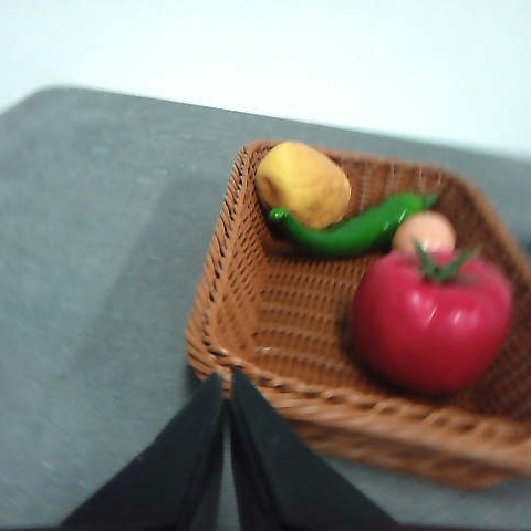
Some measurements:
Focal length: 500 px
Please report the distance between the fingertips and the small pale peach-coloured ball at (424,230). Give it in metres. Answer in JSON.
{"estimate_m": 0.288}

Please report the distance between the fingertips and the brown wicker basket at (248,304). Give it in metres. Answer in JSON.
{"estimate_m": 0.183}

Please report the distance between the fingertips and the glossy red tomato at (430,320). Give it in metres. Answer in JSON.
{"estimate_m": 0.155}

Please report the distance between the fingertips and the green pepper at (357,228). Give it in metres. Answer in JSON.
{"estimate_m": 0.283}

